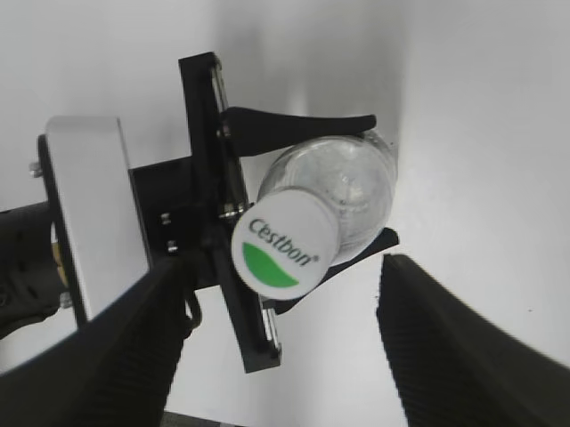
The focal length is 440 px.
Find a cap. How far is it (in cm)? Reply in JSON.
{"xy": [282, 251], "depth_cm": 13.3}
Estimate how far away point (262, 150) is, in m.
0.212
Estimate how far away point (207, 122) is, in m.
0.214
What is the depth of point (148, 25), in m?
0.312
